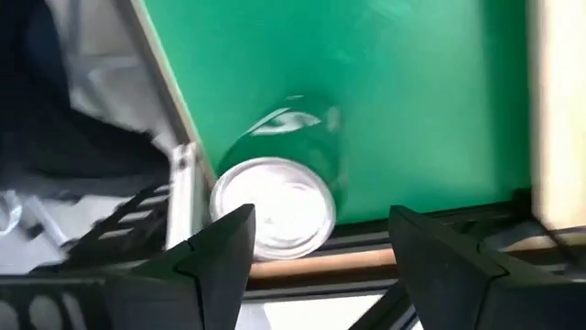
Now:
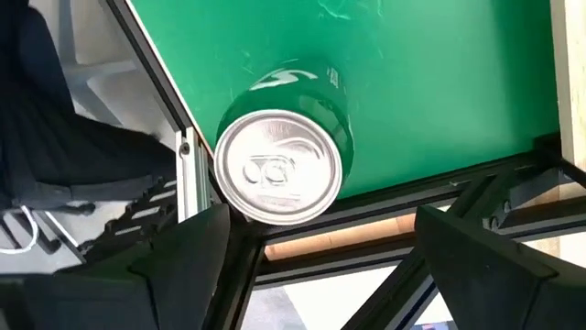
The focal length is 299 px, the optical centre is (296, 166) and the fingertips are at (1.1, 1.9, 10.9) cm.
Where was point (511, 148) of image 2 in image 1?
[492, 196]
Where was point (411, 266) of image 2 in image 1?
[394, 297]
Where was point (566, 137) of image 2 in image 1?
[535, 194]
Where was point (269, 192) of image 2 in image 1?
[264, 228]
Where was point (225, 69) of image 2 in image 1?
[233, 93]
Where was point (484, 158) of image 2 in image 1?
[468, 202]
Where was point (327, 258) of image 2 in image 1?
[313, 281]
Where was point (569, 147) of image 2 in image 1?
[538, 204]
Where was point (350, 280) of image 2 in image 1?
[333, 305]
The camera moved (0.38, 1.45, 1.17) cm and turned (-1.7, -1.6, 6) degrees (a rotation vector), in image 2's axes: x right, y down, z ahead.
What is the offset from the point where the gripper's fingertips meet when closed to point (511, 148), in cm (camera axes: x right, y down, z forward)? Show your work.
In image 1: (492, 196)
Lens distortion: small
Without the rotation = (492, 196) rotated by (1.7, 1.6, -6) degrees = (505, 166)
Disparity in y = 166 - 148 = 18 px
Pixels from centre = 166 - 166 = 0 px
Depth = (focal length × move down - pixels from centre × move ahead) / disparity = (299 × 1.45 - 0 × 1.17) / 18 = (433.55 - 0) / 18 = 433.55 / 18 = 24.1 cm
Right of the camera ≈ 17.5 cm
Down from the camera ≈ -1.5 cm
From the fingertips = (right, down, depth) - fingertips = (17.5, -1.5, 24.1) - (1.1, 1.9, 10.9) = (16.4, -3.4, 13.2) cm
Between the fingers? no
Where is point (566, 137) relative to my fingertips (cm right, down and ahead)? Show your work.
In image 1: (535, 194)
Lens distortion: small
Without the rotation = (535, 194) rotated by (1.7, 1.6, -6) degrees = (550, 160)
Disparity in y = 160 - 137 = 23 px
Pixels from centre = 160 - 166 = -6 px
Depth = (focal length × move down - pixels from centre × move ahead) / disparity = (299 × 1.45 - (-6) × 1.17) / 23 = (433.55 - (-7.02)) / 23 = 440.57 / 23 = 19.2 cm
Right of the camera ≈ 17.6 cm
Down from the camera ≈ -1.9 cm
From the fingertips = (right, down, depth) - fingertips = (17.6, -1.9, 19.2) - (1.1, 1.9, 10.9) = (16.5, -3.8, 8.3) cm
Between the fingers? no
